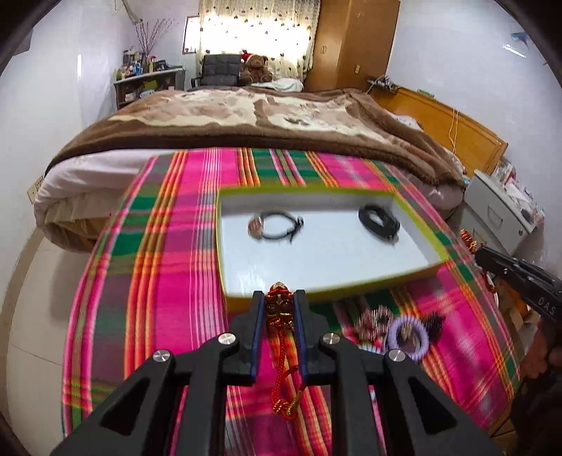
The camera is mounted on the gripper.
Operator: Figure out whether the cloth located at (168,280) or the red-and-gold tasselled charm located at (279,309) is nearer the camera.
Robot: The red-and-gold tasselled charm
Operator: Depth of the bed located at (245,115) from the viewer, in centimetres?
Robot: ~82.6cm
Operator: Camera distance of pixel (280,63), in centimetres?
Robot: ~190.8cm
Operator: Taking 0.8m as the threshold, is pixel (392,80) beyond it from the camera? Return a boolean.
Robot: True
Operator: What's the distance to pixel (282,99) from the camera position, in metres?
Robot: ~1.306m
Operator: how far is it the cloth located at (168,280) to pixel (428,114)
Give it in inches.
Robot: ~72.0in
